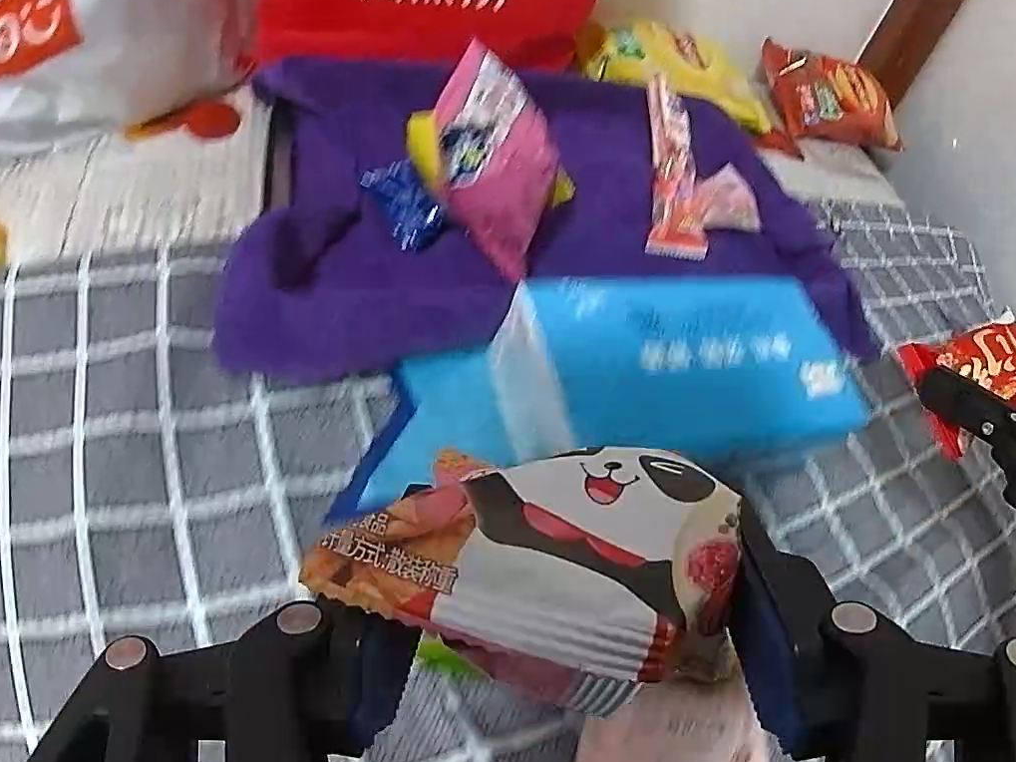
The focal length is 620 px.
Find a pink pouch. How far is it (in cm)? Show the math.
Position in the image: (499, 157)
Edges: (442, 165), (556, 155)
Apparent size = sqrt((556 - 442)^2 + (165 - 155)^2) = 114 px
Physical size ≈ 5.5 cm
Depth = focal length * physical size / apparent size = 620 * 5.5 / 114 = 29.9 cm
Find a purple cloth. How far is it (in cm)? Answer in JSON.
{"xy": [322, 296], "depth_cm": 23.2}
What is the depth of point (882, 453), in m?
0.34
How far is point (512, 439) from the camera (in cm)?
26.0
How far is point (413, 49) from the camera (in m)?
0.37
